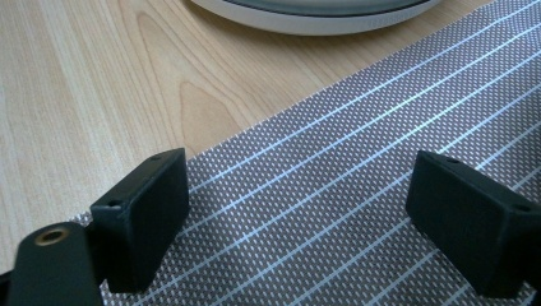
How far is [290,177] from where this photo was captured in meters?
0.106

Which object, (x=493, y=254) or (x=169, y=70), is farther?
(x=169, y=70)

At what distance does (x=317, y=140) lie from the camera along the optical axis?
11.4cm

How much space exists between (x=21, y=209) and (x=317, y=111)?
12.0 centimetres

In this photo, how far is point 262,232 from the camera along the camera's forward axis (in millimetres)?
97

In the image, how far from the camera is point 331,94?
0.410ft

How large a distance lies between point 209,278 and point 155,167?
41 mm

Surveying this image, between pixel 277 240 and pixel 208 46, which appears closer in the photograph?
pixel 277 240

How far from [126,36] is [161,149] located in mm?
74

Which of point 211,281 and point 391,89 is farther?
point 391,89

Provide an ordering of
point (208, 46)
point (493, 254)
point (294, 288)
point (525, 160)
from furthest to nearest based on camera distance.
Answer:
point (208, 46) > point (525, 160) > point (294, 288) > point (493, 254)

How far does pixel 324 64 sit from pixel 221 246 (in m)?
0.095

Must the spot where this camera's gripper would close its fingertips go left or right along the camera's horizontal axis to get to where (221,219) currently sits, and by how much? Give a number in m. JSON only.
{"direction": "left", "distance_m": 0.026}

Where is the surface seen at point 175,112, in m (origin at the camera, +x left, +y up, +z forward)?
(0.041, 0.017, 0.121)

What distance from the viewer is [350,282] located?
8.9 centimetres

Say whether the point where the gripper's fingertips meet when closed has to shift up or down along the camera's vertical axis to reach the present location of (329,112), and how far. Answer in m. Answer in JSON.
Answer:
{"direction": "up", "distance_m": 0.024}

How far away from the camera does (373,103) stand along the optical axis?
123mm

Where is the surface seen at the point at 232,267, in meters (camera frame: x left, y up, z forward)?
(0.012, -0.038, 0.091)

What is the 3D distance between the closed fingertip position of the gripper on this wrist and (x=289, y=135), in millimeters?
14

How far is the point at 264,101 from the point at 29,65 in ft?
0.384

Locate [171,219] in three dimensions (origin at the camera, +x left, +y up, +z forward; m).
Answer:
(0.028, -0.019, 0.077)

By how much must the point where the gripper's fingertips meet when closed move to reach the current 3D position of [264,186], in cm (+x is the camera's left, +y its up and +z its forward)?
(1.1, -0.6, -0.8)

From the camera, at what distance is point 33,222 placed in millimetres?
99

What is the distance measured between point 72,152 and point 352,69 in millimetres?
128

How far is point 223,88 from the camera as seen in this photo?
5.01 inches

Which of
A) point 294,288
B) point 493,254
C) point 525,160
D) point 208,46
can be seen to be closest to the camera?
point 493,254

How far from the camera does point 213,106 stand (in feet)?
0.402
